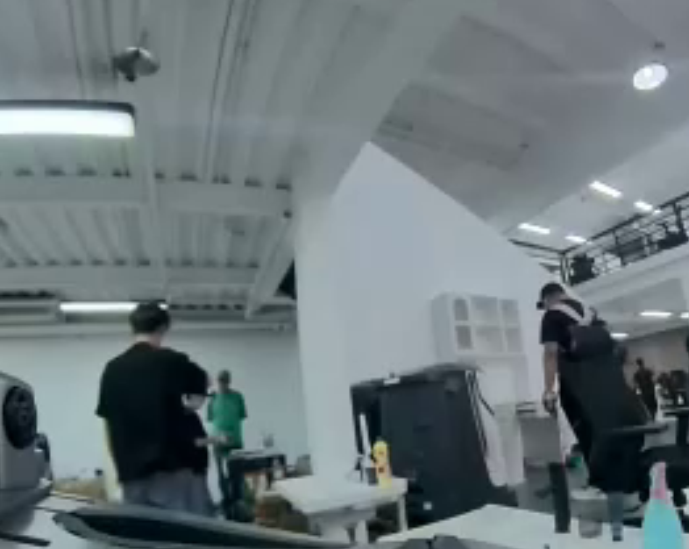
Camera-to-point at (101, 237) range? Tell me briefly. 3.51 m from the camera.
Is the point at (159, 229) at a shallower depth than the point at (174, 14)? no
Please tell me the depth of the point at (311, 379) as seen from the camera. Tell me briefly. Estimated at 2.32 m.
What depth would a depth sensor at the camera report for the point at (140, 214)? Tell me briefly. 3.24 m, roughly.
What's the depth of the point at (174, 172) in this frame? Answer in a sentence. It's roughly 2.75 m from the lens.
What is the distance between the point at (140, 214) and the point at (311, 379), measured point to point? Tell me briefly. Somewhere around 2.07 m.
